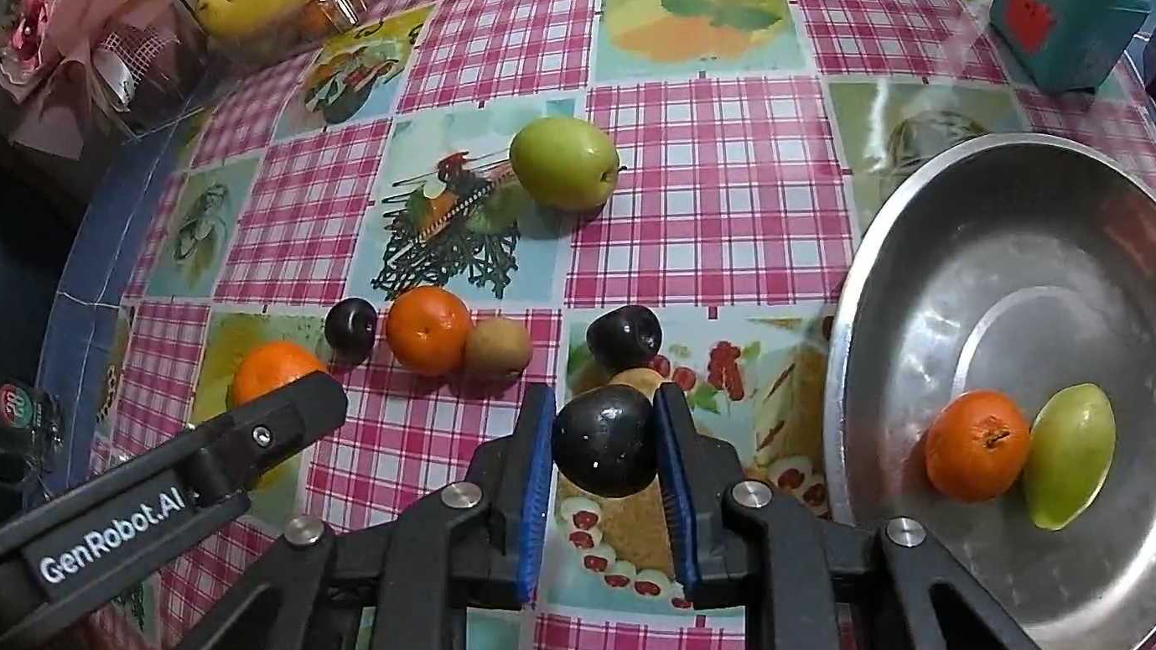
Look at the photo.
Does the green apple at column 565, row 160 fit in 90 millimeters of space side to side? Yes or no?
yes
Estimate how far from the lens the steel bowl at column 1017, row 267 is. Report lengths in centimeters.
16.9 centimeters from the camera.
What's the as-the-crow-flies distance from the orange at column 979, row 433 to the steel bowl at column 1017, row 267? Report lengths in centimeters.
Best guess: 9.2 centimeters.
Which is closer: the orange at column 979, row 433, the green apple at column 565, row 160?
The orange.
